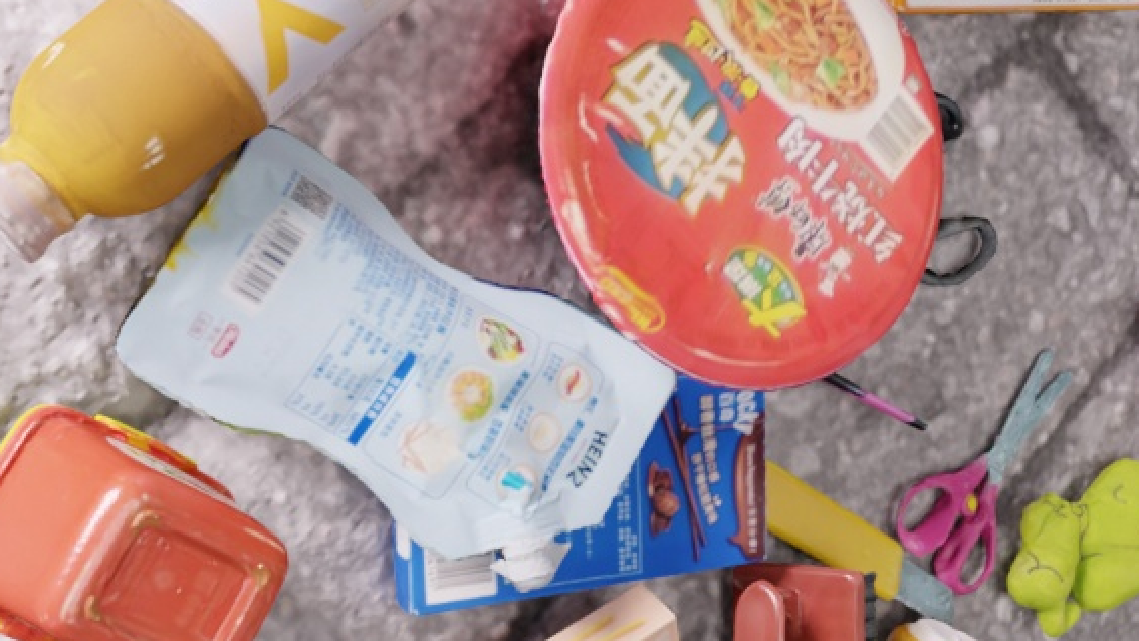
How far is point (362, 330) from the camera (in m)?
0.668
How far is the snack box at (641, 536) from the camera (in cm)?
75.4
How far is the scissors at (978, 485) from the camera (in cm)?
90.2
